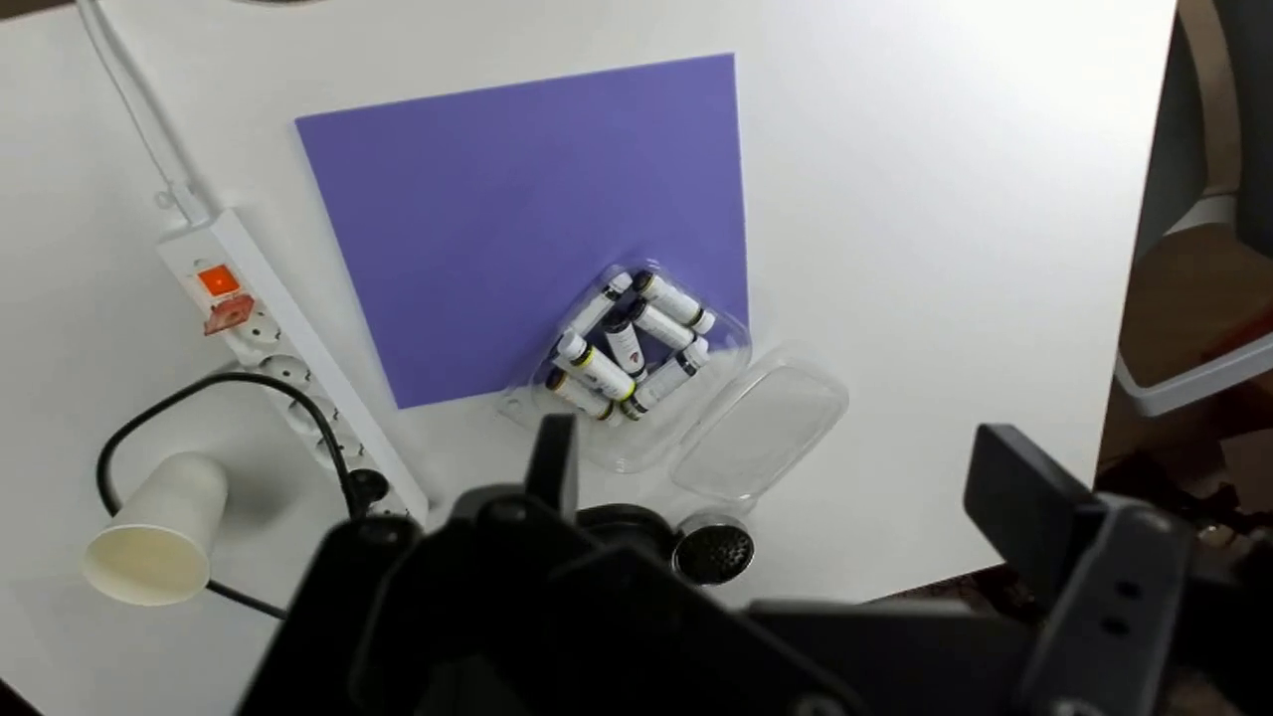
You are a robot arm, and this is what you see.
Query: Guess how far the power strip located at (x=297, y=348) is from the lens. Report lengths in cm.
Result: approx. 56.9 centimetres
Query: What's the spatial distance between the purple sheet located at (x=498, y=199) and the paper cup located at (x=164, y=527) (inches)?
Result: approx. 14.0 inches
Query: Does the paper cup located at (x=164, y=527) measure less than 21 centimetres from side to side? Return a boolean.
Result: true
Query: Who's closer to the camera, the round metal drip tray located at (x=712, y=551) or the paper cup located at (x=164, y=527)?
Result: the paper cup
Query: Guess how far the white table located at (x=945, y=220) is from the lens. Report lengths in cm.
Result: approx. 65.6 centimetres
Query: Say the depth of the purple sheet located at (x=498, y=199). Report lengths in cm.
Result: approx. 57.4 centimetres
